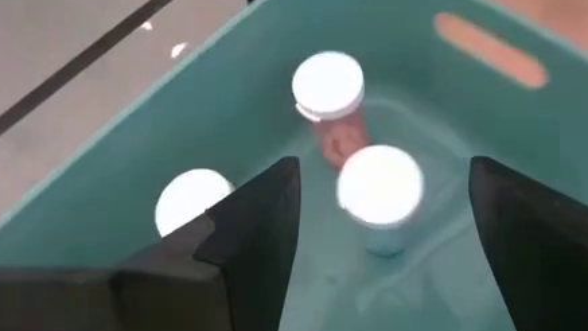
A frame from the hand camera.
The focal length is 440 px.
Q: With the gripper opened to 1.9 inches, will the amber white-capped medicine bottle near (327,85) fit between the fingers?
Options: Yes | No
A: Yes
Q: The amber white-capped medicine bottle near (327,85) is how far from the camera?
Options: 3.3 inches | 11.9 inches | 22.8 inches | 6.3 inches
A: 6.3 inches
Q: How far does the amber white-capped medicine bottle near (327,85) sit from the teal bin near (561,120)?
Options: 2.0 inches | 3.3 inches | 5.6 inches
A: 3.3 inches
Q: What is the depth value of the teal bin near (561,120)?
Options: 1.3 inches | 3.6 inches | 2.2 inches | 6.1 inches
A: 6.1 inches
